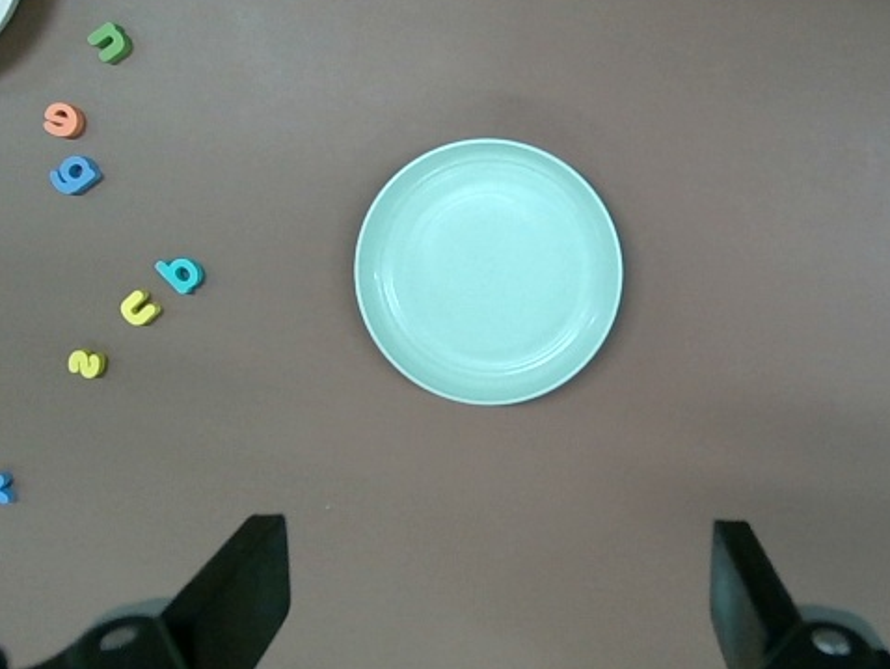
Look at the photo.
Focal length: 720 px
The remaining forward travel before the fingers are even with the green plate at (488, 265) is 15.5 inches.
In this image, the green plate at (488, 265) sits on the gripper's left.
